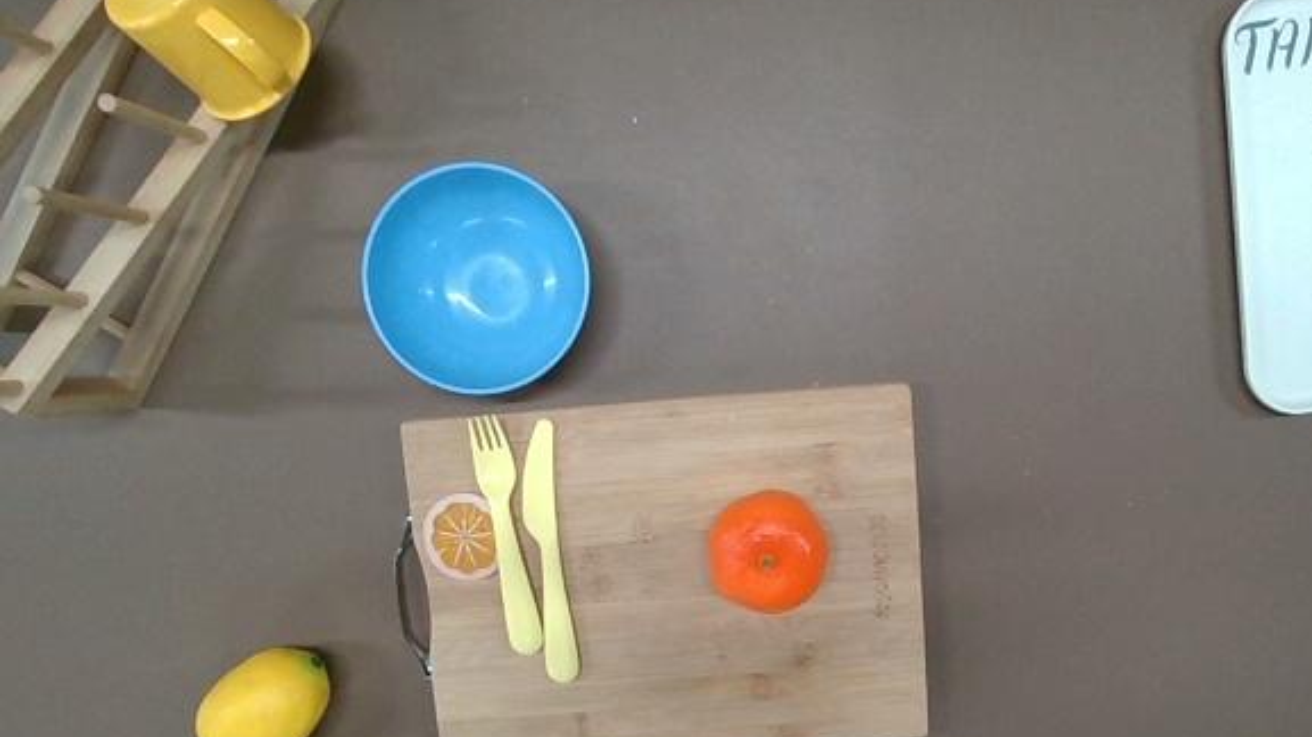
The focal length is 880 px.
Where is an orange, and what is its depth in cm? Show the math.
Position in the image: (765, 540)
Endpoints: (769, 490), (769, 613)
Apparent span = 613 - 490 = 123 px
Real span ≈ 7.3 cm
Depth = focal length · real span / apparent span = 880 · 7.3 / 123 = 52.2 cm
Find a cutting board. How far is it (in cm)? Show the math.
Position in the image: (690, 672)
Endpoints: (428, 594), (918, 560)
Apparent span = √((918 - 428)² + (594 - 560)²) = 491 px
Real span ≈ 32.0 cm
Depth = focal length · real span / apparent span = 880 · 32.0 / 491 = 57.4 cm
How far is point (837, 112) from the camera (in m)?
0.553
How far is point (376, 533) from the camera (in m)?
0.586
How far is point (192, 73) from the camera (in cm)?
46.6
